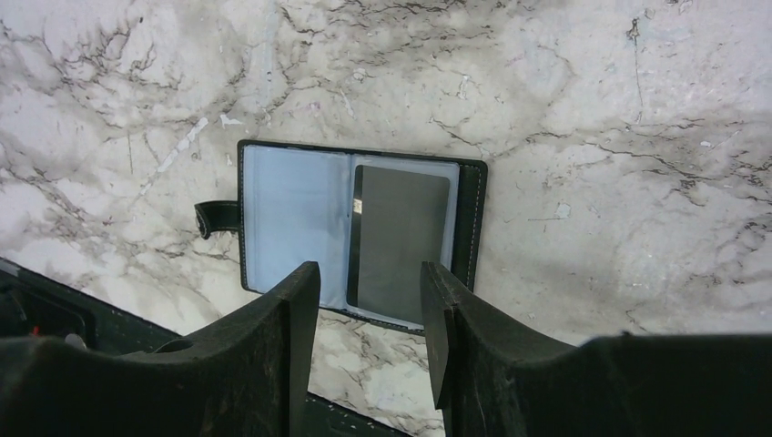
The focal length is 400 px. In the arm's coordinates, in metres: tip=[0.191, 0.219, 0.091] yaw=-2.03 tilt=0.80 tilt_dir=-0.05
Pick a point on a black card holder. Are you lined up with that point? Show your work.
Black card holder: pixel (360, 232)
Where the gripper would land if it went straight down: (424, 236)
Error right in the picture ≈ -0.038 m
Error up in the picture ≈ -0.001 m
Picture right, in the arm's axes = (cos(yaw), sin(yaw)) = (cos(-2.03), sin(-2.03)) = (-0.443, -0.896)
Picture up, in the arm's axes = (-sin(yaw), cos(yaw)) = (0.896, -0.443)
Move = error right × picture right + error up × picture up = -0.038 × (-0.443, -0.896) + (-0.001) × (0.896, -0.443) = (0.016, 0.034) m
New position = tip + move = (0.191, 0.219) + (0.016, 0.034) = (0.207, 0.253) m
Distance to move = √(0.016² + 0.034²) = 0.038 m
Lined up (within 0.02 m)? 0.038 ≥ 0.02, so no
